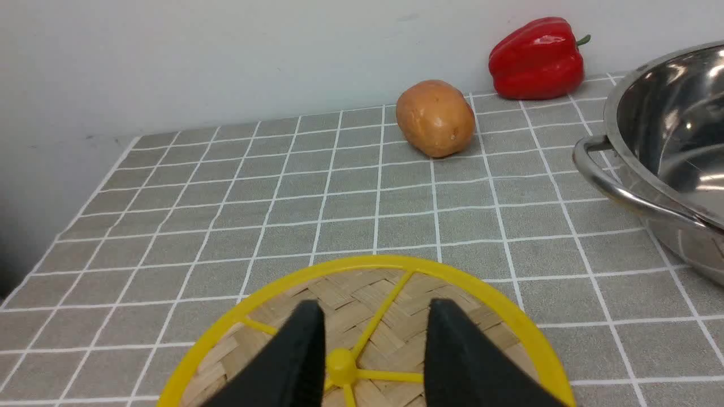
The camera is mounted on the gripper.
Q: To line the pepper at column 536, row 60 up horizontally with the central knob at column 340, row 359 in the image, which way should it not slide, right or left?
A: Right.
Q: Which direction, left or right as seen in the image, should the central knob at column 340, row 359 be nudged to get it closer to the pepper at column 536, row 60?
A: Right.
